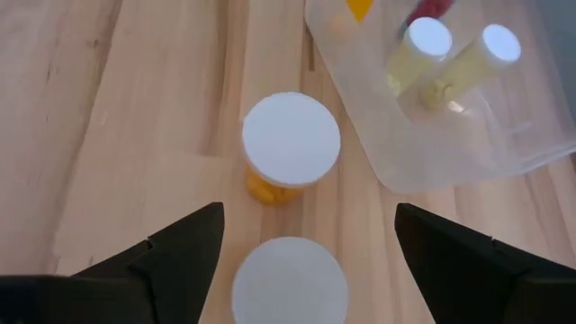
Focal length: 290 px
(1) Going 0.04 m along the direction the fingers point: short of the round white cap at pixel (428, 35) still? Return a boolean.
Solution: true
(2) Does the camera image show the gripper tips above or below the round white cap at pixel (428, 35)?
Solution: below
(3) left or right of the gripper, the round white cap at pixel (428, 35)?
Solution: right
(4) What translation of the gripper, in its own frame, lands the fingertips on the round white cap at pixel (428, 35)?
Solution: right: 0.071 m, up: 0.066 m, forward: 0.085 m
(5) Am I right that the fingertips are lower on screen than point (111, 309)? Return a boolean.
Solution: false
